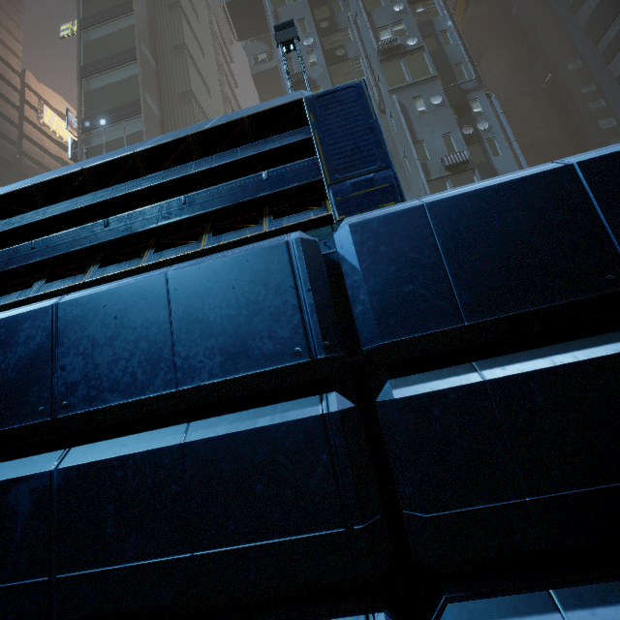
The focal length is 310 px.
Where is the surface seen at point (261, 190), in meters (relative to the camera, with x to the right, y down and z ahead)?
(-0.37, -0.92, 2.37)

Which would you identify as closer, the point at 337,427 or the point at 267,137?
the point at 337,427

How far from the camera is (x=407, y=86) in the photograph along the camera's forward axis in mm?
18500

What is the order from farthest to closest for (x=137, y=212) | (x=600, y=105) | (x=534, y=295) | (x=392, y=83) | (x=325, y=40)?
(x=600, y=105)
(x=325, y=40)
(x=392, y=83)
(x=137, y=212)
(x=534, y=295)

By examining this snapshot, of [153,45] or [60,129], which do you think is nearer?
[153,45]

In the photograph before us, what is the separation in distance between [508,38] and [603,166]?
152ft

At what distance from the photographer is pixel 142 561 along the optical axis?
148cm

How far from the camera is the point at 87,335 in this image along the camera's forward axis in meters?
1.81

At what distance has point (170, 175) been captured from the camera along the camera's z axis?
8.43 ft

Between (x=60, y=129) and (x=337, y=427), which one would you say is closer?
(x=337, y=427)

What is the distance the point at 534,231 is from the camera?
1.54 m

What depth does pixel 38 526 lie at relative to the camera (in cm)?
160

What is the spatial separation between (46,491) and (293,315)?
1603 mm

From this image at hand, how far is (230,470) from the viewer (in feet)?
4.96

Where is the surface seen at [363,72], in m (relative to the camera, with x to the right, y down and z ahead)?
(3.69, -16.33, 21.28)

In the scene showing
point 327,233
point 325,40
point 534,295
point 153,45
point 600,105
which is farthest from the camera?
point 153,45

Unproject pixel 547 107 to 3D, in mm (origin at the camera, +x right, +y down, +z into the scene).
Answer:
(23171, -19774, 30203)

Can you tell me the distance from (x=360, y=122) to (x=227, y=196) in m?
1.16

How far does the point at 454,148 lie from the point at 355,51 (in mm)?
11177

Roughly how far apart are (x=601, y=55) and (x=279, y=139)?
41.3m

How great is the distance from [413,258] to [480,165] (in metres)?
20.8

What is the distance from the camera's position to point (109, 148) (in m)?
25.2

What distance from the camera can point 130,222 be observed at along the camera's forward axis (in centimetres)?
250
